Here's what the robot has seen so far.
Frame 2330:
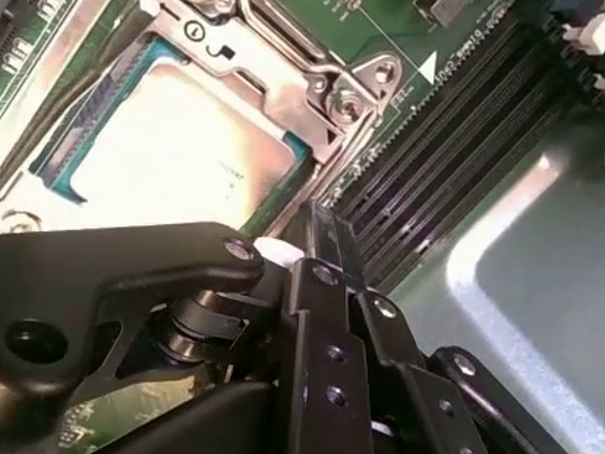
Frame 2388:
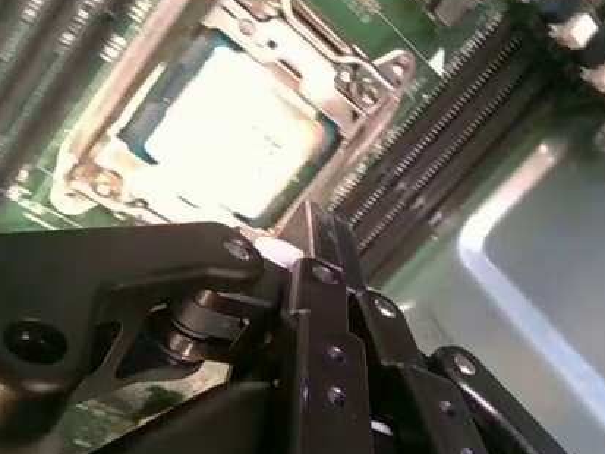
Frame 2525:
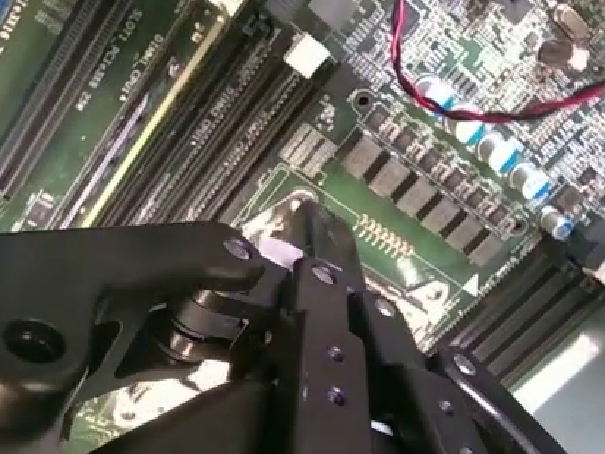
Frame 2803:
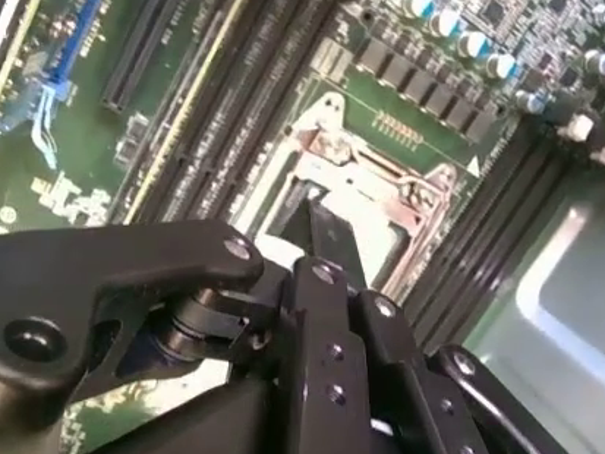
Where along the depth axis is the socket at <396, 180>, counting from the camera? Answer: 22.5cm
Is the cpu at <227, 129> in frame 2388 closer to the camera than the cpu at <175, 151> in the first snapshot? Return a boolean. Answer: false
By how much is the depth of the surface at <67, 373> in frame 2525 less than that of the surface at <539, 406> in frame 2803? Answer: 16.0cm
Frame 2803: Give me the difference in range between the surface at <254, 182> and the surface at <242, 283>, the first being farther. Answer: 10.3cm
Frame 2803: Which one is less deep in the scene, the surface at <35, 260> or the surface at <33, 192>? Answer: the surface at <35, 260>
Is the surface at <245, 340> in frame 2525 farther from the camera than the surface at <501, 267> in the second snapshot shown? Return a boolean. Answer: false
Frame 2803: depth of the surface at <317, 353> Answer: 8.9cm
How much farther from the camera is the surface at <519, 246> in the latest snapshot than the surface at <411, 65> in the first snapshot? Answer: 10.3cm
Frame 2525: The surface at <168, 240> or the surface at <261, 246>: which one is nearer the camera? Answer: the surface at <168, 240>
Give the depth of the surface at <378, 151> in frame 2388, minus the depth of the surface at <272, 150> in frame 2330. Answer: 5.2cm
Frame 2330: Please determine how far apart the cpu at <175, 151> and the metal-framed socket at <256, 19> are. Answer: 3.4cm
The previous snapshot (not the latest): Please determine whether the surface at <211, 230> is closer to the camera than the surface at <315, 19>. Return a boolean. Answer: true
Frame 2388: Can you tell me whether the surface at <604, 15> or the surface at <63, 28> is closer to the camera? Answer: the surface at <63, 28>
